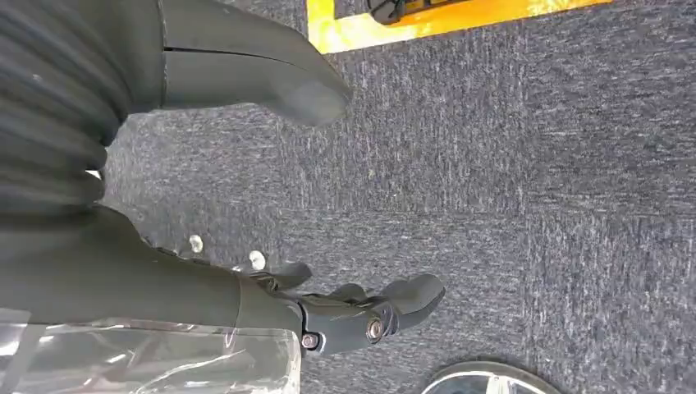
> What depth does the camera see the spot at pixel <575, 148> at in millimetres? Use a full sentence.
The camera's distance to the spot at pixel <575, 148> comes out to 515 mm.
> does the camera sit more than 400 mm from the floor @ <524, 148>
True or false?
true
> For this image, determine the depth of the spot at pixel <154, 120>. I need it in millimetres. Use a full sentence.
Along the camera's viewing axis, the spot at pixel <154, 120> is 872 mm out.
